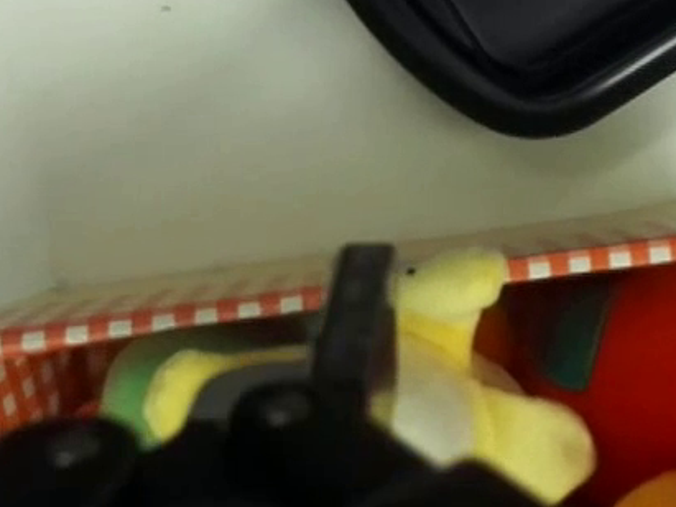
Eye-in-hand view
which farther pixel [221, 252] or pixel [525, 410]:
Pixel [221, 252]
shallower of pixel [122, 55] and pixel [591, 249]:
Pixel [591, 249]
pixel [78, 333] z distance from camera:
0.312 m
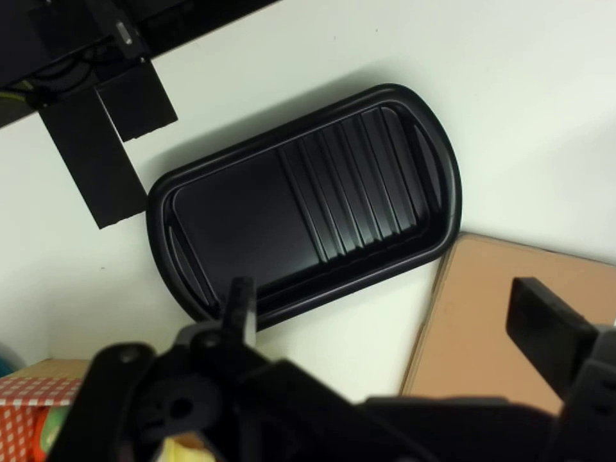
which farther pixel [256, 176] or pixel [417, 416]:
Pixel [256, 176]
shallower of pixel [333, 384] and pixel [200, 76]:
Pixel [200, 76]
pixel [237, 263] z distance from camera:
0.411 m
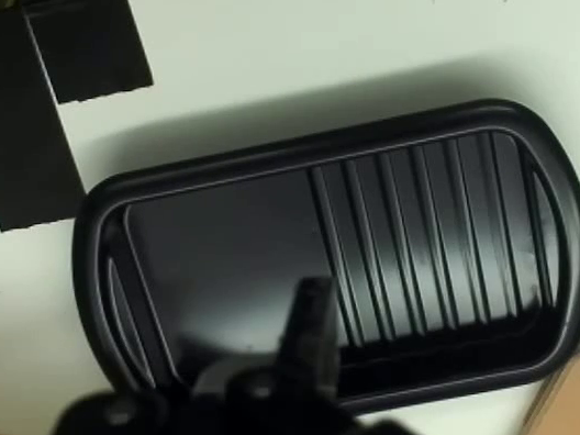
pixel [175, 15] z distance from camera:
0.396 m
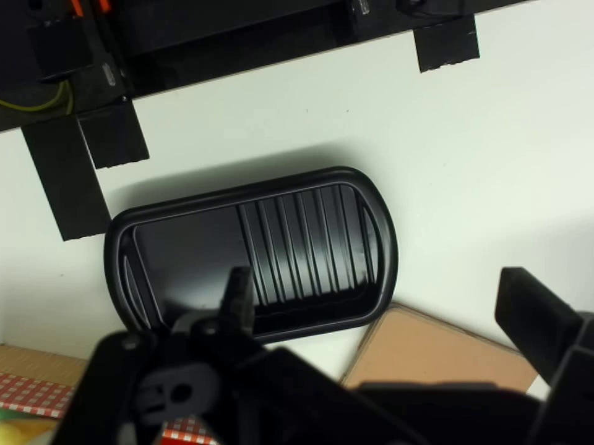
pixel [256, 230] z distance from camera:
0.414 m
